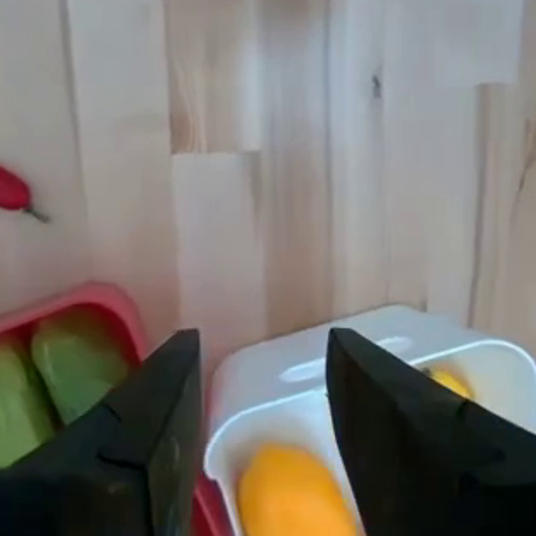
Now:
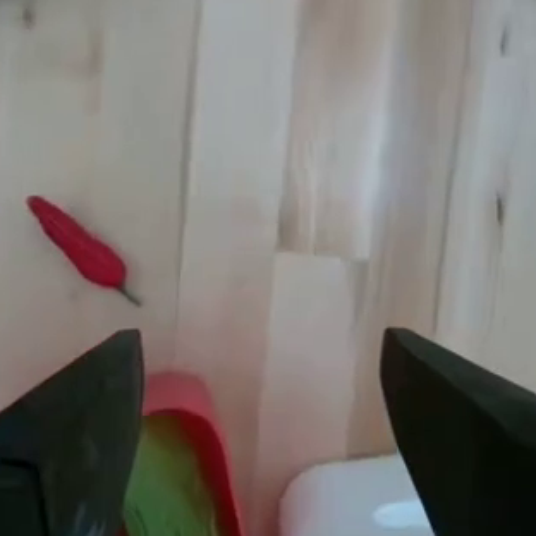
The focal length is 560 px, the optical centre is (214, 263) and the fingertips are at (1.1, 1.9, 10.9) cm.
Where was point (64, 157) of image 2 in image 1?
out of view
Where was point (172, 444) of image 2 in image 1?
[95, 341]
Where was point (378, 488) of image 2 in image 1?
[287, 357]
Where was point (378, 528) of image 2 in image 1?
[283, 384]
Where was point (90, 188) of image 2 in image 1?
out of view
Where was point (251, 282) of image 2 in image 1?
[153, 187]
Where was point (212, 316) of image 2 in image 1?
[121, 224]
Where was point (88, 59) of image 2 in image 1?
out of view
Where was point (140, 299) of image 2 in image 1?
[47, 216]
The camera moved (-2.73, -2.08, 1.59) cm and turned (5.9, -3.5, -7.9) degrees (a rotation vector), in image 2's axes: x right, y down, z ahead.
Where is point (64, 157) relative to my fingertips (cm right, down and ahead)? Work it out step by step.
In image 1: out of view, so can't triangulate
Depth by eye ≈ 25.8 cm
Right of the camera = (x − centre x) × depth ÷ focal length = (64 − 214) × 25.8 ÷ 560 = -6.9 cm
Down from the camera = (y − centre y) × depth ÷ focal length = (157 − 263) × 25.8 ÷ 560 = -4.9 cm
From the fingertips = (right, down, depth) − fingertips = (-6.9, -4.9, 25.8) − (1.1, 1.9, 10.9) = (-8.0, -6.8, 14.9) cm
Between the fingers? no
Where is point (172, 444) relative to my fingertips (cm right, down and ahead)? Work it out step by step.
In image 1: (95, 341)
Lens distortion: small
With the camera's turn undone = (95, 341) rotated by (-5.9, 3.5, 7.9) degrees = (115, 384)
Disparity in y = 384 − 444 = -60 px
Pixels from centre = 384 − 263 = 121 px
Depth = (focal length × move down − pixels from centre × move ahead) ÷ disparity = (560 × (-2.08) − 121 × 1.59) ÷ (-60) = (-1164.8 − 192.39) ÷ (-60) = -1357.19 ÷ (-60) = 22.6 cm
Right of the camera = (x − centre x) × depth ÷ focal length = (172 − 214) × 22.6 ÷ 560 = -1.7 cm
Down from the camera = (y − centre y) × depth ÷ focal length = (444 − 263) × 22.6 ÷ 560 = 7.3 cm
From the fingertips = (right, down, depth) − fingertips = (-1.7, 7.3, 22.6) − (1.1, 1.9, 10.9) = (-2.8, 5.4, 11.7) cm
Between the fingers? no
